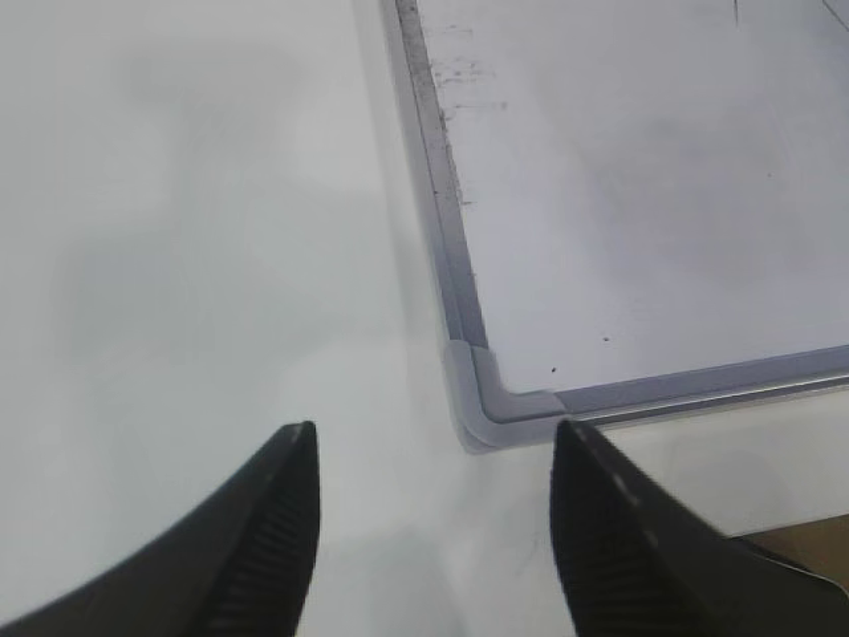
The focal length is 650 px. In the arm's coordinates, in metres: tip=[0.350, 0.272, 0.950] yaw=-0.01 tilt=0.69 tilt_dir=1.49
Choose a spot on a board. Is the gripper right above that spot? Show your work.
Board: at (458, 80)
Where the gripper would land: (411, 502)
Error right in the picture ≈ 0.020 m
Error up in the picture ≈ 0.200 m
Picture right, in the arm's axes = (cos(yaw), sin(yaw)) = (cos(-0.01), sin(-0.01)) = (1.000, -0.010)
Picture up, in the arm's axes = (-sin(yaw), cos(yaw)) = (0.010, 1.000)
Move = error right × picture right + error up × picture up = 0.020 × (1.000, -0.010) + 0.200 × (0.010, 1.000) = (0.022, 0.200) m
Goal = tip + move = (0.350, 0.272) + (0.022, 0.200) = (0.372, 0.472) m
Distance to move = √(0.022² + 0.200²) = 0.201 m
Lined up (within 0.02 m)? 0.201 ≥ 0.02, so no
